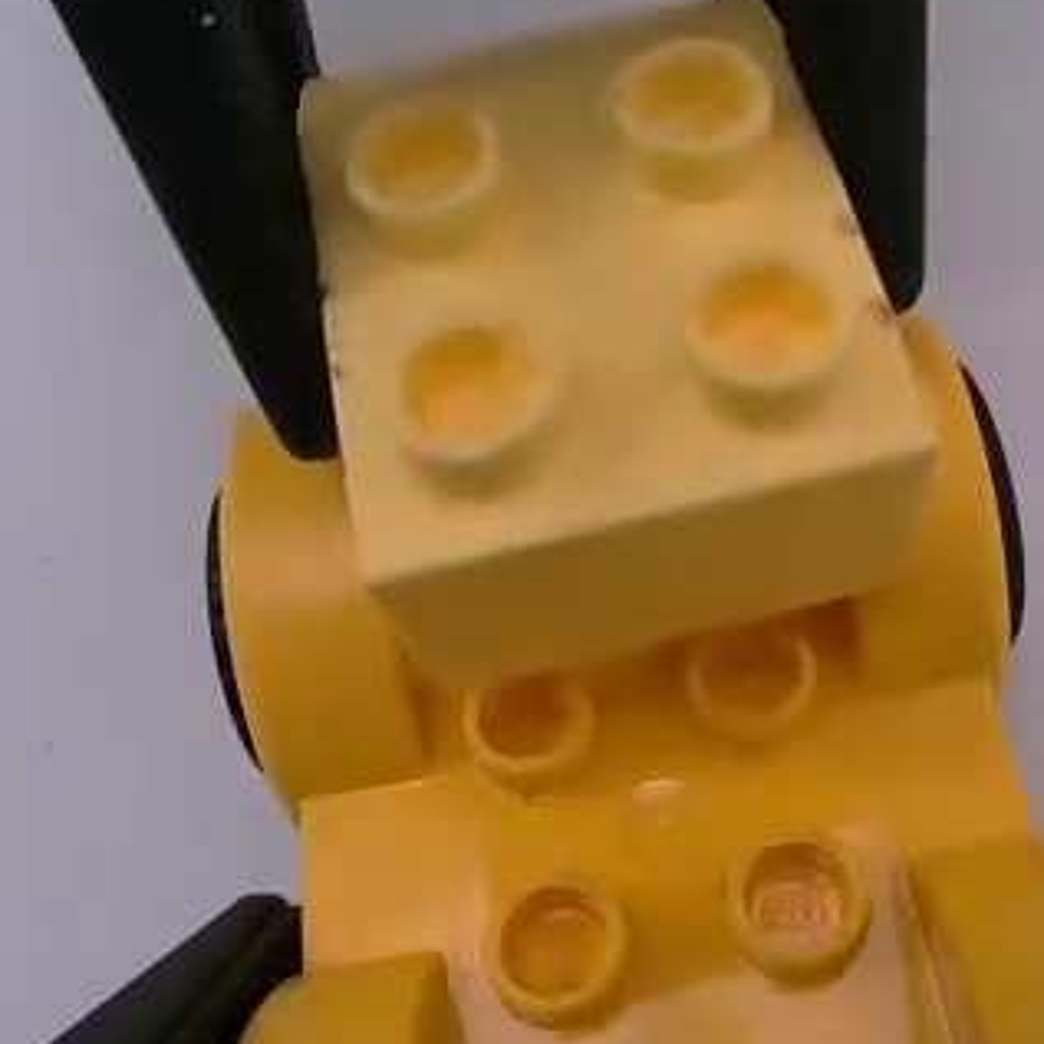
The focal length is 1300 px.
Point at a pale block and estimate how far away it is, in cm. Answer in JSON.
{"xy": [614, 314], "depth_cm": 7.5}
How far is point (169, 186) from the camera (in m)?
0.072
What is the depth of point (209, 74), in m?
0.069
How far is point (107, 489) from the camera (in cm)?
13.1
